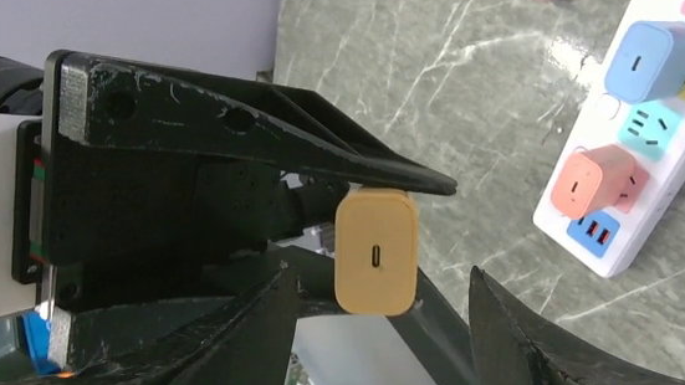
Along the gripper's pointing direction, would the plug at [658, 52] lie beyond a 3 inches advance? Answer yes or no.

Yes

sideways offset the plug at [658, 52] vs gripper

Probably 14.1 centimeters right.

